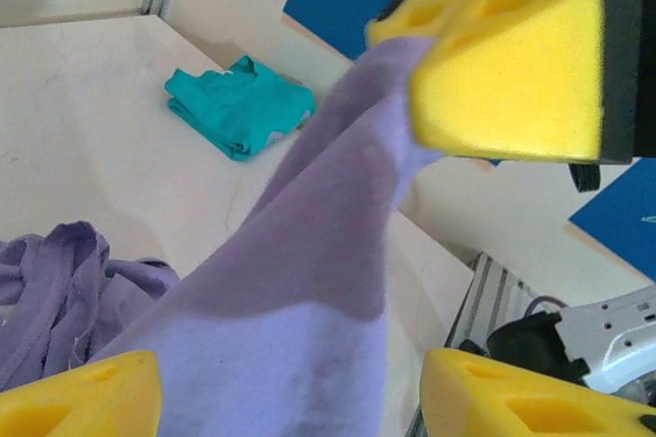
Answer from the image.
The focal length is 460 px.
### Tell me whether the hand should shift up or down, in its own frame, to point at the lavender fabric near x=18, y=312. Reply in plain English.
For pointing at the lavender fabric near x=18, y=312, the required vertical shift in gripper coordinates is down.

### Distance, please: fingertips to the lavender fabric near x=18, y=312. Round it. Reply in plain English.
The separation between the fingertips and the lavender fabric near x=18, y=312 measures 11 in.

